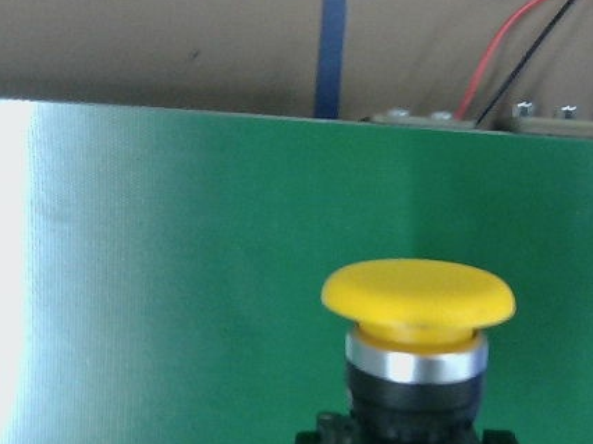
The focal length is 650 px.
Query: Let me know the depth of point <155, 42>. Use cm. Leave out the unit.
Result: 27.2
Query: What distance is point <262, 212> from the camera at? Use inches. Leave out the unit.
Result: 8.3
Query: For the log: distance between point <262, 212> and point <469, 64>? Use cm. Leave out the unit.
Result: 11.9
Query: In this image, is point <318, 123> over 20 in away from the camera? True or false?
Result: False.
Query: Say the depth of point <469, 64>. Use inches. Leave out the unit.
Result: 10.6
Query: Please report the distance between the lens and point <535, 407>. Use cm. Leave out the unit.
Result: 21.5
